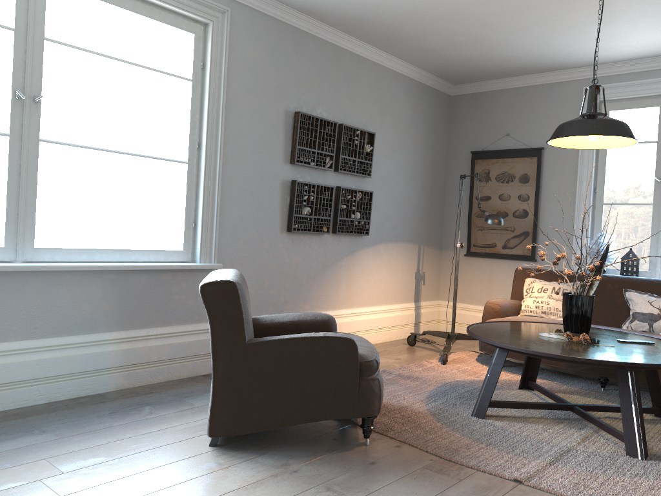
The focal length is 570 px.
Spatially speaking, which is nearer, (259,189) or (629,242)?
(259,189)

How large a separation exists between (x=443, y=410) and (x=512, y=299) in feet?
6.56

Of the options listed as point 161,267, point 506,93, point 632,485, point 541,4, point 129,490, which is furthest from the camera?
point 506,93

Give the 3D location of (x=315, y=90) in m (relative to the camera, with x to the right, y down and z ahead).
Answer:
(-0.12, -1.28, 4.75)

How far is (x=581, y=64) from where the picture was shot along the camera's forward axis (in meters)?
5.34

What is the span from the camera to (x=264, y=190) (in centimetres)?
439

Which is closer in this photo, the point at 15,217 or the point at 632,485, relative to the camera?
the point at 632,485

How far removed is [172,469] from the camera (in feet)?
7.95

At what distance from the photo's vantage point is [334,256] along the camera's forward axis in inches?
198

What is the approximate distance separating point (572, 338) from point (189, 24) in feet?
10.3

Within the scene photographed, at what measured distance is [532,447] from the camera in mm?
2895

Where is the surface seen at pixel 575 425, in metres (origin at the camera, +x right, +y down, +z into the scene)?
(1.41, 1.04, 3.28)

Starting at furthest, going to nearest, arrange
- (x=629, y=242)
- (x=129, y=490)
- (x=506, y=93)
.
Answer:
(x=506, y=93)
(x=629, y=242)
(x=129, y=490)

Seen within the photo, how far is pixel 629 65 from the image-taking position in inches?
204

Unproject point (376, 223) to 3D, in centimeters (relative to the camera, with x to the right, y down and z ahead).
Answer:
(44, -20, 548)

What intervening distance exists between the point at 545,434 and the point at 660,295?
205 cm

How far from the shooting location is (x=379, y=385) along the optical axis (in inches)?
111

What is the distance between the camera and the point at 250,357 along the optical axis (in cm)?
267

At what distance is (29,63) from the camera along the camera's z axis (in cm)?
309

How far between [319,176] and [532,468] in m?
2.93

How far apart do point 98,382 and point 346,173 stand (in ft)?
8.73

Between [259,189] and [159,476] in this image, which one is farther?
[259,189]

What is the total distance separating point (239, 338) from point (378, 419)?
1.03 m
